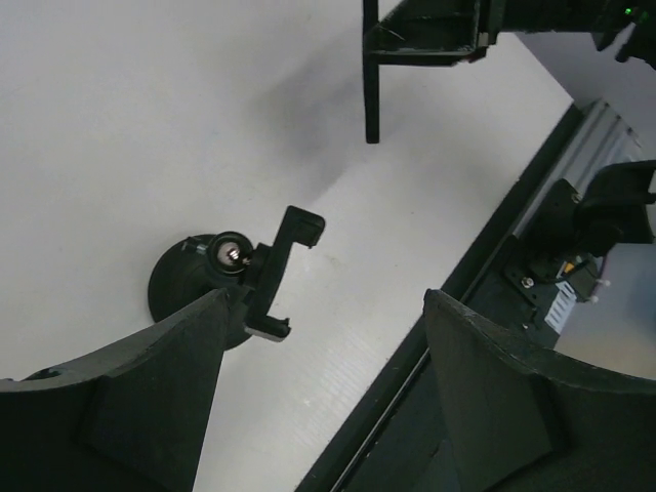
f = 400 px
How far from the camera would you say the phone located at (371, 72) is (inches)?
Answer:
12.8 inches
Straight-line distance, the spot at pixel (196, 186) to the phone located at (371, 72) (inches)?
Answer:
7.9 inches
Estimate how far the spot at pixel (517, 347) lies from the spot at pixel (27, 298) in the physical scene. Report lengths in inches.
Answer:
15.1 inches
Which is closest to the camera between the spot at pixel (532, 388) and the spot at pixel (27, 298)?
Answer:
The spot at pixel (532, 388)
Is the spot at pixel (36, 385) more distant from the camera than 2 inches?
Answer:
Yes
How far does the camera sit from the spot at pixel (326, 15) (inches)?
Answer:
20.1 inches
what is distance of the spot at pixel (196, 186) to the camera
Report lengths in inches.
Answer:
15.9 inches
